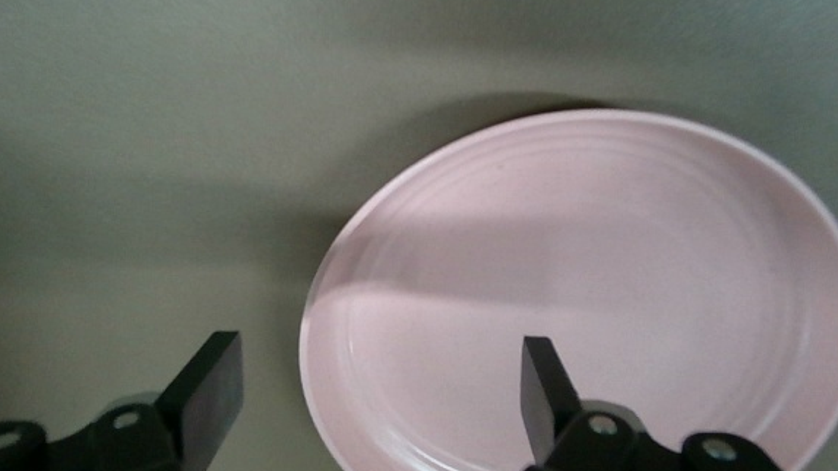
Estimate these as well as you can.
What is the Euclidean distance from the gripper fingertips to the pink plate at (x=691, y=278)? 0.128 meters
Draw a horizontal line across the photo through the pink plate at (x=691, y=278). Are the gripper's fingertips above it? no
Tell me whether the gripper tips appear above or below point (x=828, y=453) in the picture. above
